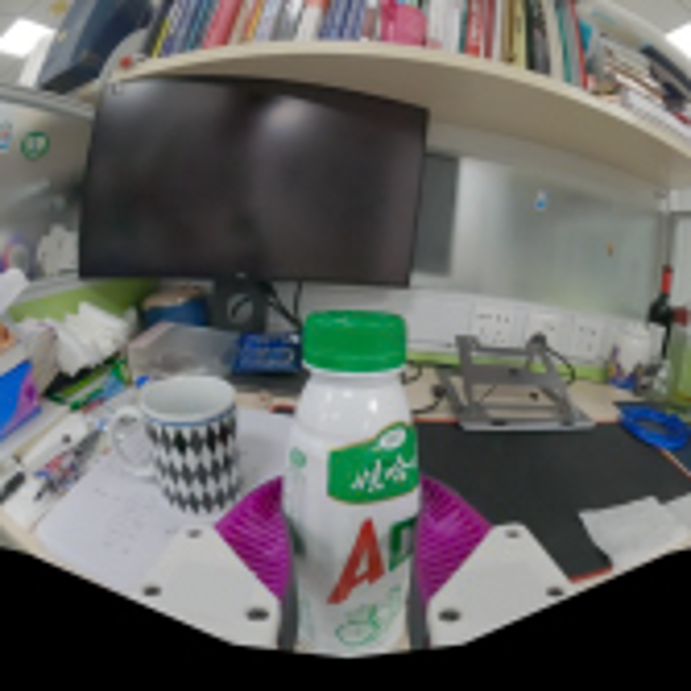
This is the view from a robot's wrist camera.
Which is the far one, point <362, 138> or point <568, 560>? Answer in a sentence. It's point <362, 138>.
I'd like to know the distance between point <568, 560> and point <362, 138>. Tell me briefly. Roughly 62.0 centimeters in a straight line.
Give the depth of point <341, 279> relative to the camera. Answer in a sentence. The camera is 58.7 centimeters from point <341, 279>.
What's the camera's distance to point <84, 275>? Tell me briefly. Roughly 45.9 centimeters.
